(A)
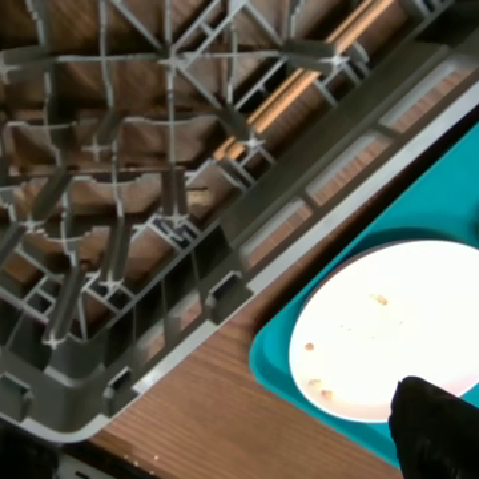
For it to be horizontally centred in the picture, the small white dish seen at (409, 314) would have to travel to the left.
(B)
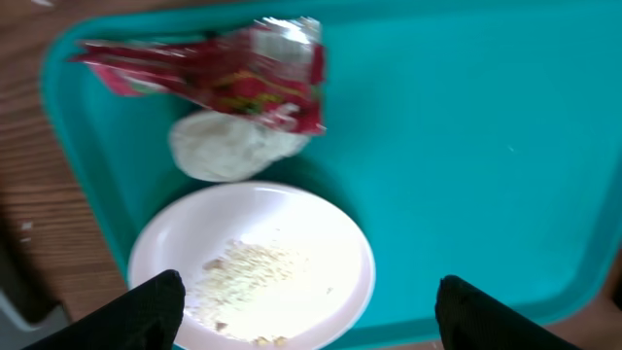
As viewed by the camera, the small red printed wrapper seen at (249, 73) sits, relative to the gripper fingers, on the left.
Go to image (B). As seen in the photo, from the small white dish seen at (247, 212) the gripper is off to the right.
